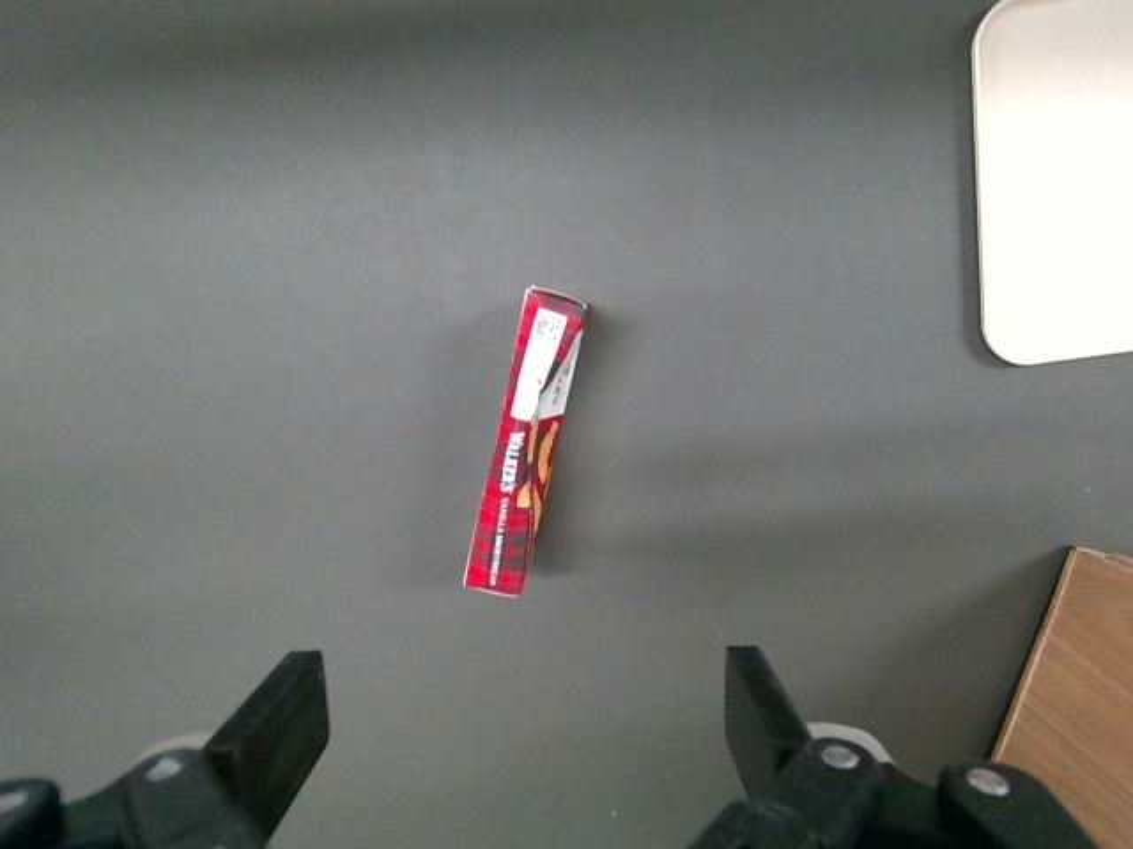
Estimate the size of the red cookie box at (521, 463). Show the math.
Real size ≈ 22.6 cm
Endpoints: (494, 594), (557, 295)
Size in the image = √((557 − 494)² + (594 − 295)²) = 306 px
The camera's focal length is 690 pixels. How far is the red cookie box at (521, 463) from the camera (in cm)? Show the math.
Depth = focal length × real size / size in the image = 690 × 22.6 / 306 = 51.0 cm
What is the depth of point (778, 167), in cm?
51.4
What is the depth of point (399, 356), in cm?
55.2
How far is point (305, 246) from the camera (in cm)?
53.7
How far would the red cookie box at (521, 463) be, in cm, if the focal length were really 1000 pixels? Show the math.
Depth = focal length × real size / size in the image = 1000 × 22.6 / 306 = 73.9 cm
